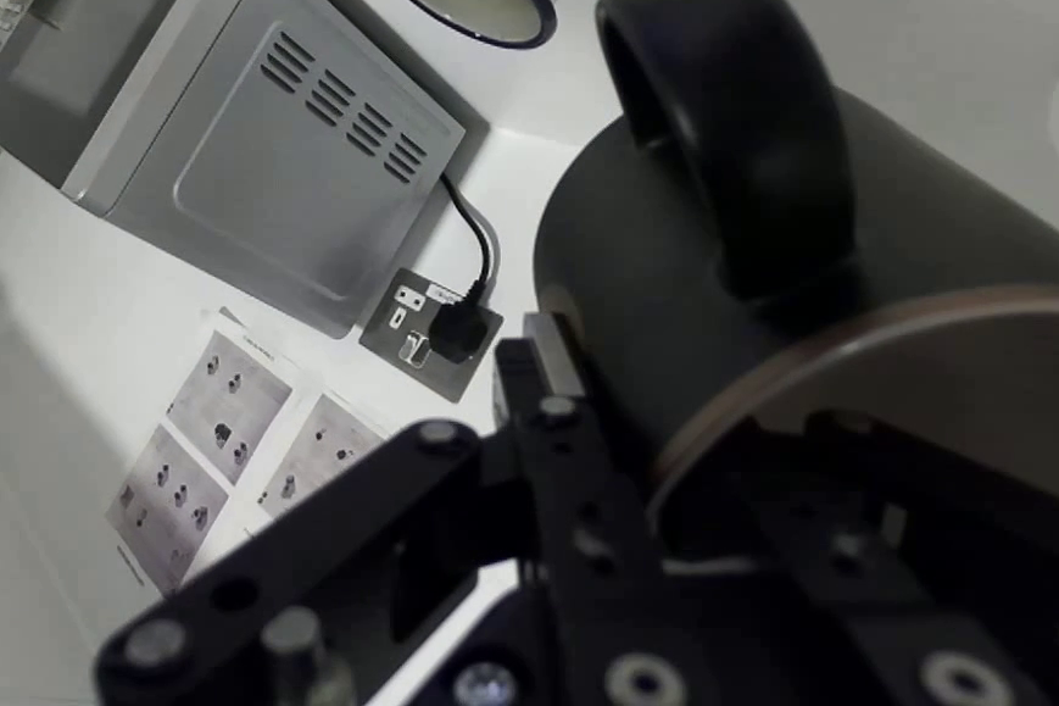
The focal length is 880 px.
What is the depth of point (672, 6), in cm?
12.2
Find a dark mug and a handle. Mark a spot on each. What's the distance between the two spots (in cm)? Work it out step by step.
Dark mug: at (789, 271), depth ≈ 12.1 cm
Handle: at (707, 49), depth ≈ 11.7 cm
Gap in the image plane ≈ 3.2 cm
Depth gap = 12.1 − 11.7 = 0.4 cm
Straight-line distance = √(gap in the image plane² + depth gap²) = √(3.2² + 0.4²) = 3.2 cm
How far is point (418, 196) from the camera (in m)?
0.719
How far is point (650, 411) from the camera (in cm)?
12.4
